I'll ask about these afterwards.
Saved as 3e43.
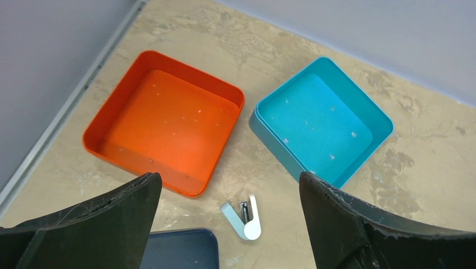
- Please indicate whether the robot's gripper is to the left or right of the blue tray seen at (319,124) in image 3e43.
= left
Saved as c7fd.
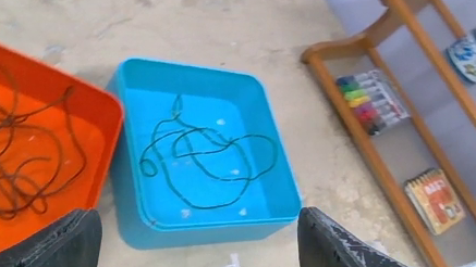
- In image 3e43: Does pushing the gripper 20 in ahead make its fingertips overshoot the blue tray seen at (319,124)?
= Yes.
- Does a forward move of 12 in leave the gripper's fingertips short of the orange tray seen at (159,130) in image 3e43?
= No.
